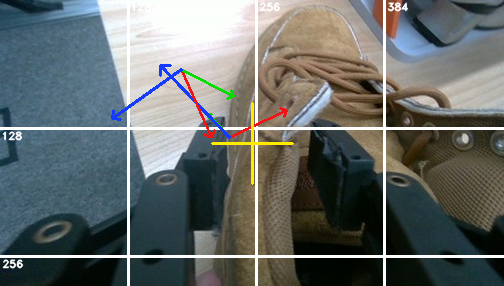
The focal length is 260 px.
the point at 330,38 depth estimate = 193 millimetres.
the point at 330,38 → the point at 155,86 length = 157 millimetres.
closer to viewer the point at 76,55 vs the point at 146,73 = The point at 146,73.
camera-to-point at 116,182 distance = 791 millimetres.
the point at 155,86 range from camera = 236 millimetres.
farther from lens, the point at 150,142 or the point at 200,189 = The point at 150,142.
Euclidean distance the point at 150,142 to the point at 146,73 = 70 millimetres.
